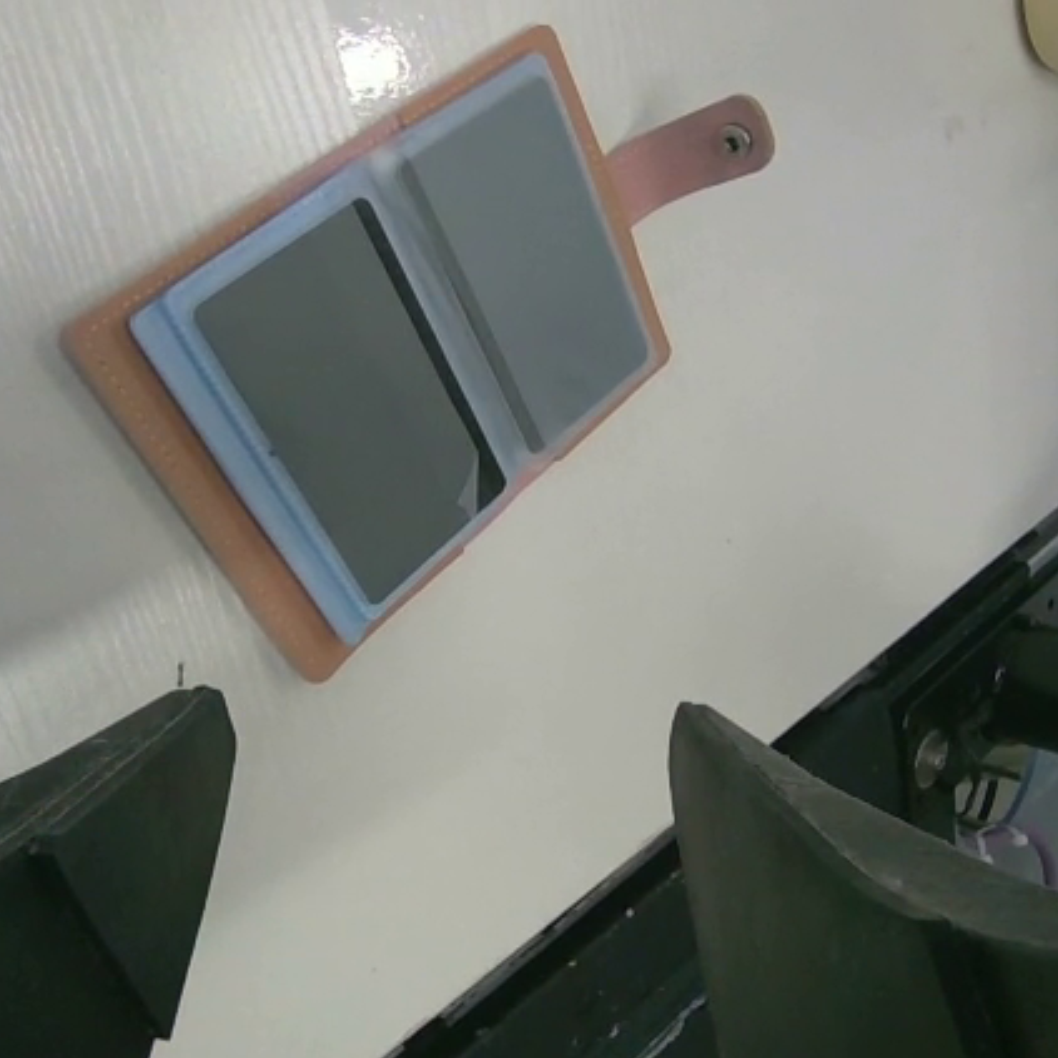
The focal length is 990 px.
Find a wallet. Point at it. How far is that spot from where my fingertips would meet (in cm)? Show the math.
Where the fingertips would meet: pixel (446, 713), depth ≈ 15.0 cm
Wallet: pixel (374, 352), depth ≈ 24.1 cm
Ahead = object depth - fingertip depth = 24.1 - 15.0 = 9.1 cm
Right of the fingertips ≈ -2.1 cm
Down from the fingertips ≈ -7.9 cm
Total distance = √(ahead² + right² + down²) = √(9.1² + (-2.1)² + (-7.9)²) = 12.2 cm
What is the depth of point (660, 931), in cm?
37.1
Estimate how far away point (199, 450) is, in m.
0.222
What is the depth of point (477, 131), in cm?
25.0
